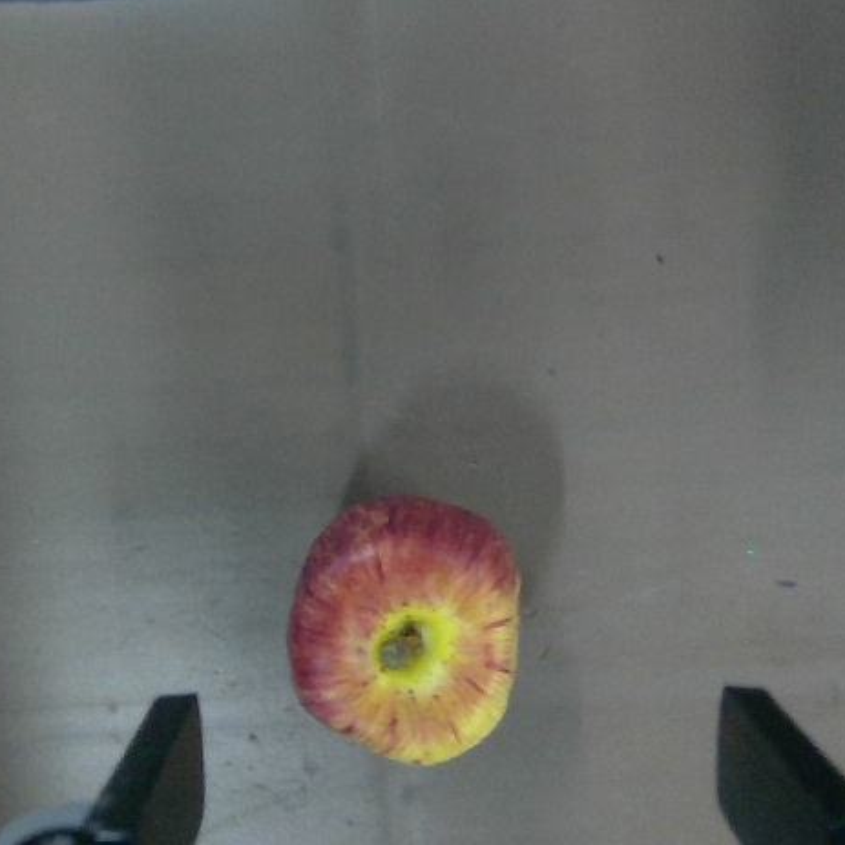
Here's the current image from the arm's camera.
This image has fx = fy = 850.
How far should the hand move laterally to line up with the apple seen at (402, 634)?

left 1.0 cm

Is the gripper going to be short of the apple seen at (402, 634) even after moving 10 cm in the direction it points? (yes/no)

no

